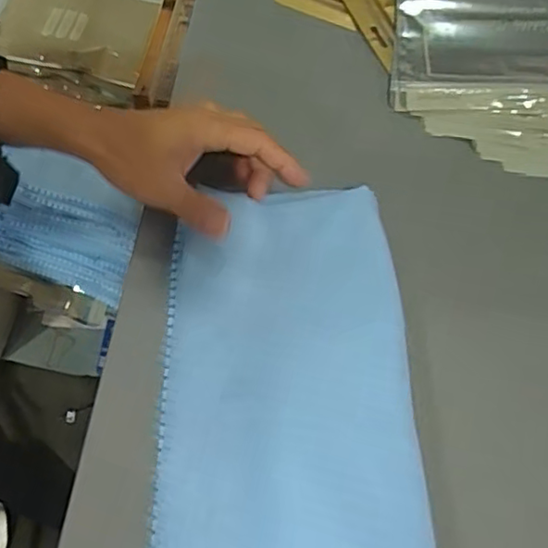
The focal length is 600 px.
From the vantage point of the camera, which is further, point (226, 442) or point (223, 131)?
point (223, 131)

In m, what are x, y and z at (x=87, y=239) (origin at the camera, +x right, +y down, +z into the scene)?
(-0.217, -0.040, 0.677)

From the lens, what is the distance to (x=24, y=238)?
0.689 metres

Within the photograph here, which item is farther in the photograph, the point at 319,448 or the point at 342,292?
the point at 342,292

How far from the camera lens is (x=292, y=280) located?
1.278 ft

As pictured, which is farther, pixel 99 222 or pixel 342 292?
pixel 99 222

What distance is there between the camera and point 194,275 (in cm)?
40.5

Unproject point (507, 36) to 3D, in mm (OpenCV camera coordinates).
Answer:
(201, -208, 536)

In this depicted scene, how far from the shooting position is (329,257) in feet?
1.292

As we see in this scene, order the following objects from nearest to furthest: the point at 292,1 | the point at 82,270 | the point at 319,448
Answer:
the point at 319,448 → the point at 292,1 → the point at 82,270

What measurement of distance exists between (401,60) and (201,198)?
0.836ft

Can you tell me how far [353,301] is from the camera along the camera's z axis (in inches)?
14.89

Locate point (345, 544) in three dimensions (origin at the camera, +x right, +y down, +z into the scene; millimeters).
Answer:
(31, 125, 313)

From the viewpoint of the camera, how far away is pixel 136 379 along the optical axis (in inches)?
17.00

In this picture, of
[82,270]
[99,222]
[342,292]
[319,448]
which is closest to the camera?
[319,448]

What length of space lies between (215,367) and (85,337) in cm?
82.4

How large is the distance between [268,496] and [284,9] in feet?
1.474

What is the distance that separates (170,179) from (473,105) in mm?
259

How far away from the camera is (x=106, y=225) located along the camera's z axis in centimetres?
64.4

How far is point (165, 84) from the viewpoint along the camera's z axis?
0.507 meters

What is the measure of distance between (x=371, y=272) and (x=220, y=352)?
0.344 ft

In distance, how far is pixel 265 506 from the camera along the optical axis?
0.323 meters

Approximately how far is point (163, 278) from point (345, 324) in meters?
0.130
